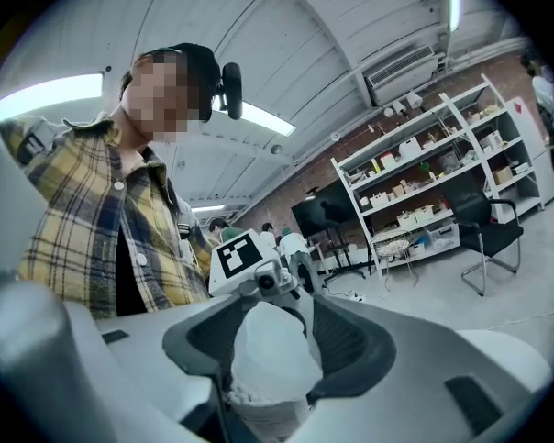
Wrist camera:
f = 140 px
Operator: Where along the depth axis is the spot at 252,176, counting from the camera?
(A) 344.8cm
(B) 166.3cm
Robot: A
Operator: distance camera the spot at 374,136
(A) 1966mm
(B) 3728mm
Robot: A
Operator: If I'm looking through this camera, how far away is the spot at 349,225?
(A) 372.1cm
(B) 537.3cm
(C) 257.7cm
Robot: C
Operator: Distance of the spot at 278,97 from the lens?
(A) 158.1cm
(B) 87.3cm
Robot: A
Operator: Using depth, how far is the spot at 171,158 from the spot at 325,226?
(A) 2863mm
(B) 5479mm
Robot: A
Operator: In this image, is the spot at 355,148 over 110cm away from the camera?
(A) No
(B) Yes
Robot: B
